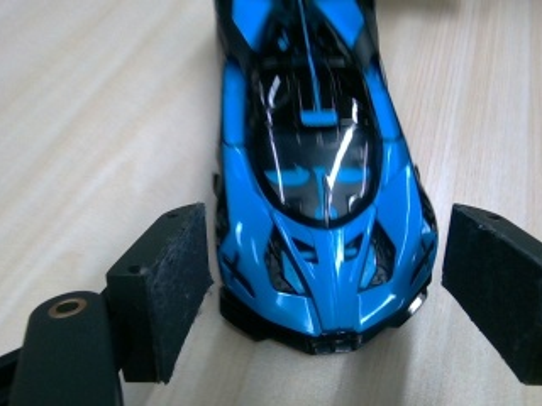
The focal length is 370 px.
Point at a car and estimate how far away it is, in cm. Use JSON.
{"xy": [326, 222], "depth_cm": 10.9}
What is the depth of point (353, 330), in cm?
10.3
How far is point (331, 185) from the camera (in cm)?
11.2
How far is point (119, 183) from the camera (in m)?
0.14
